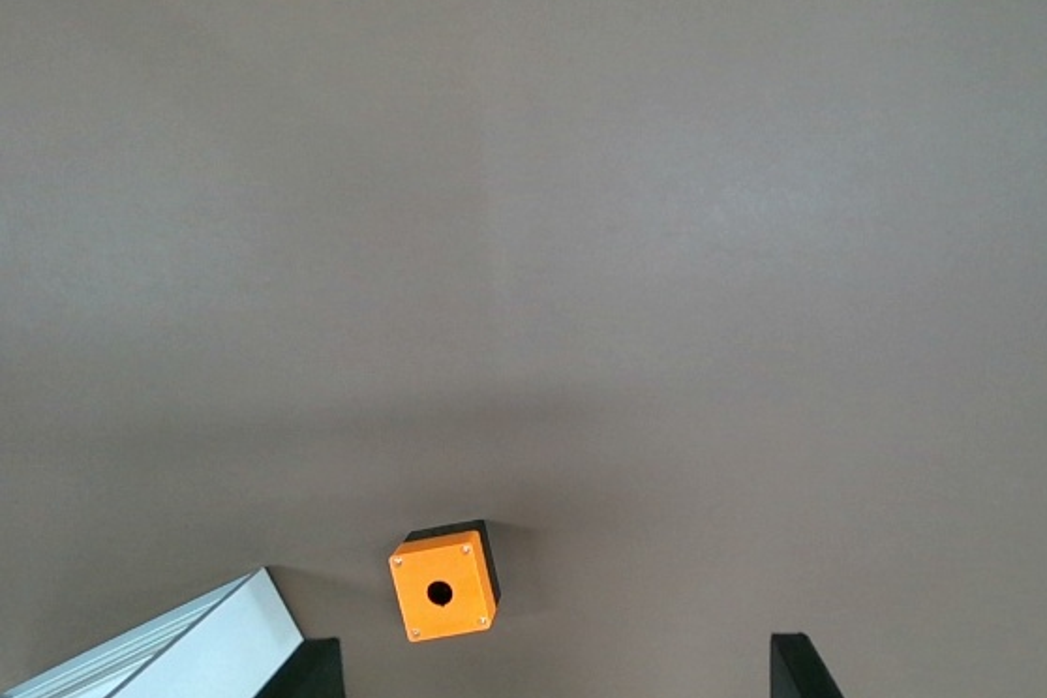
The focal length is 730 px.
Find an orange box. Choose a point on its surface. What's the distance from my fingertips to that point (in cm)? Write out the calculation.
Where the fingertips would meet: at (557, 648), depth ≈ 16.4 cm
Orange box: at (443, 573), depth ≈ 60.6 cm
Forward = object depth - fingertip depth = 60.6 - 16.4 = 44.2 cm
Right of the fingertips ≈ -12.4 cm
Down from the fingertips ≈ 9.9 cm
Total distance = √(forward² + right² + down²) = √(44.2² + (-12.4)² + 9.9²) = 47.0 cm
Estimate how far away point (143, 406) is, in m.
0.654
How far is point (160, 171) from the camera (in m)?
0.624
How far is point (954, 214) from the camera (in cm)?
61.3
